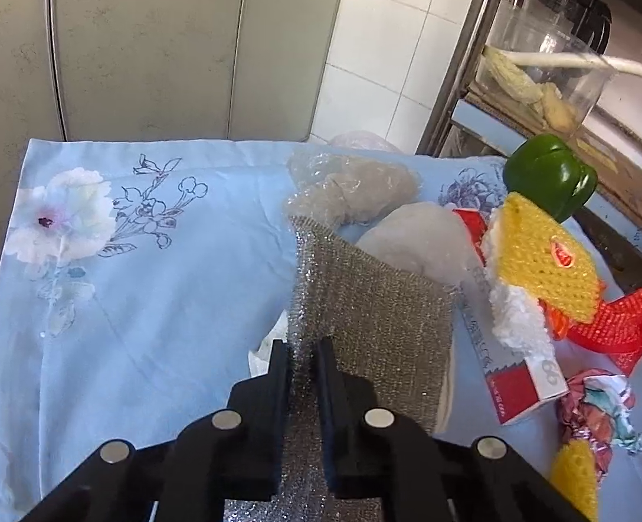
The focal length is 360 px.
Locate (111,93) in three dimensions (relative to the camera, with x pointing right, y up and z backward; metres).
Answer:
(-0.349, 0.282, -0.491)

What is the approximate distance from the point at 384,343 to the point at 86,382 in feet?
0.440

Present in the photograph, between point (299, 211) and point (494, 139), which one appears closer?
point (299, 211)

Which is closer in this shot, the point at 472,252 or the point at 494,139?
the point at 472,252

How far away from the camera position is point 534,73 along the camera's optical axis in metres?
0.473

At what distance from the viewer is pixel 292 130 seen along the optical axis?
1060 mm

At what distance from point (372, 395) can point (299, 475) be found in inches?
1.86

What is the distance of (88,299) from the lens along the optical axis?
0.164 meters

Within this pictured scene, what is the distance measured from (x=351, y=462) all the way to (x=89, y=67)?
616mm

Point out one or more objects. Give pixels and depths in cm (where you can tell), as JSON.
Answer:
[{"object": "blue flowered tablecloth", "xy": [141, 296], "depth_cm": 17.5}, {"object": "silver mesh scouring cloth", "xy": [383, 313]}]

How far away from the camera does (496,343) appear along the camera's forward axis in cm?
18.3

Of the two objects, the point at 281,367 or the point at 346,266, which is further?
the point at 346,266

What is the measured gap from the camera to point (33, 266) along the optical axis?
162 mm

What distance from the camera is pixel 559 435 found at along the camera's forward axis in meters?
0.172

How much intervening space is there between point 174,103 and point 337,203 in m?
0.567

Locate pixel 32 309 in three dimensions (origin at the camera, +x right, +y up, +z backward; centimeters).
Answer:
(-15.0, -2.6, -14.6)

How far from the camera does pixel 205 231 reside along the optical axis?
0.704ft

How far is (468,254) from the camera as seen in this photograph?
18.4 centimetres
